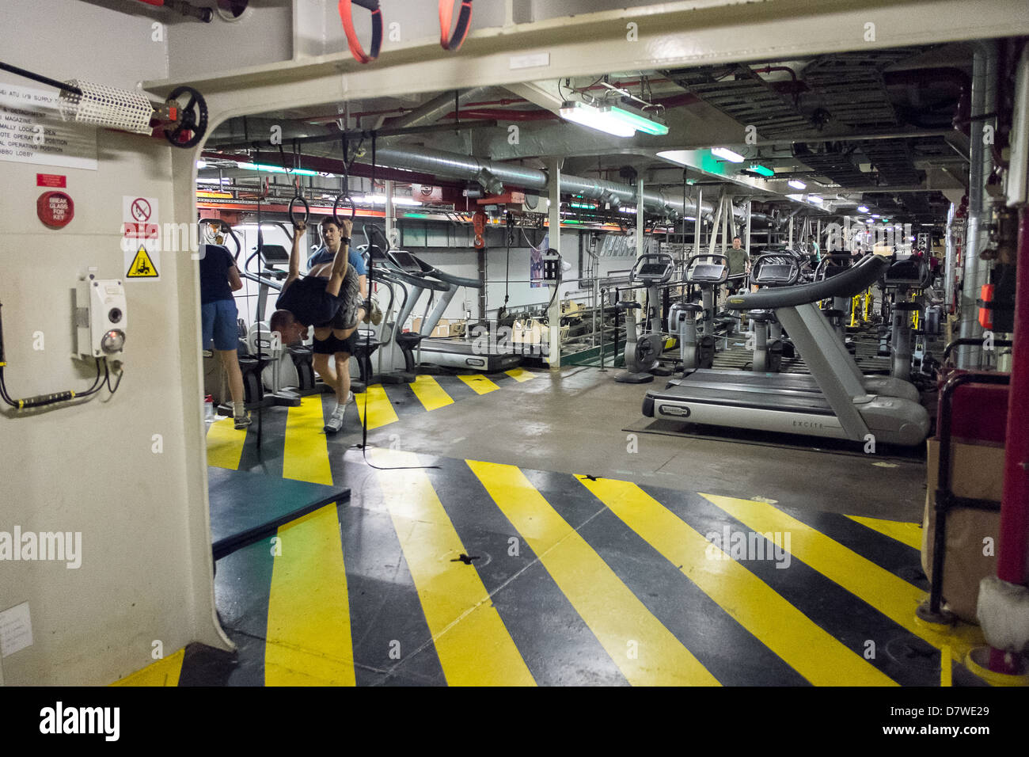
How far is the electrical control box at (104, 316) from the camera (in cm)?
259.8
